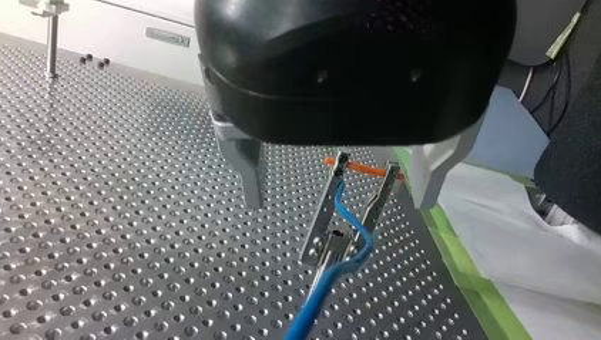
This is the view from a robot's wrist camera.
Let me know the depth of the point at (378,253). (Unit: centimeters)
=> 45 cm
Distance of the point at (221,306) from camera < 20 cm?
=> Nope
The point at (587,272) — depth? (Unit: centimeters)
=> 59 cm
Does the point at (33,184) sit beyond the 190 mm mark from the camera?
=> Yep
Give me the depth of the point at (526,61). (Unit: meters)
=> 1.21 m
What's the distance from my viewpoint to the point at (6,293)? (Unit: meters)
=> 0.28 m
